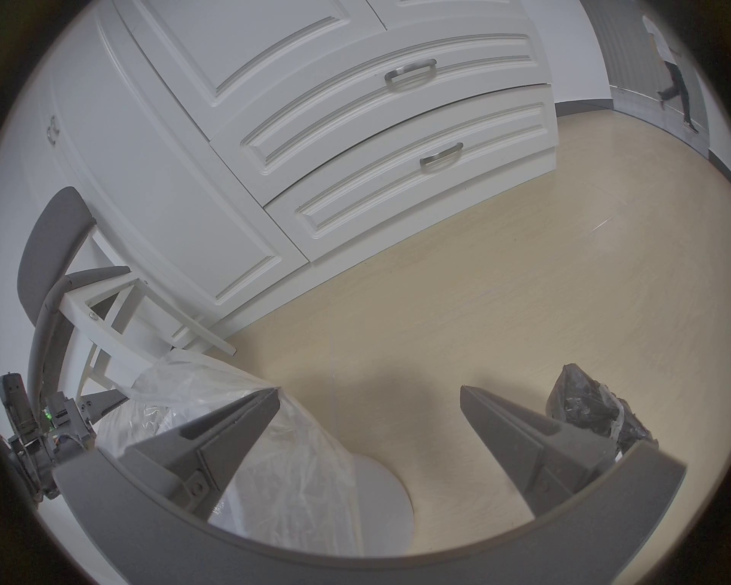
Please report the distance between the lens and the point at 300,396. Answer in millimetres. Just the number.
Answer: 360
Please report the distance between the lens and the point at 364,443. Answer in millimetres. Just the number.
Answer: 252
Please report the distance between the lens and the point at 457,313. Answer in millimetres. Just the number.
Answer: 313
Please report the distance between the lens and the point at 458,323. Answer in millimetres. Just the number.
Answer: 302
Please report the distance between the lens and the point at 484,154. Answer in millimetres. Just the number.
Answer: 361
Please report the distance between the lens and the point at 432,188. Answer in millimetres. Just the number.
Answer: 414
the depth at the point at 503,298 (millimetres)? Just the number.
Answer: 285
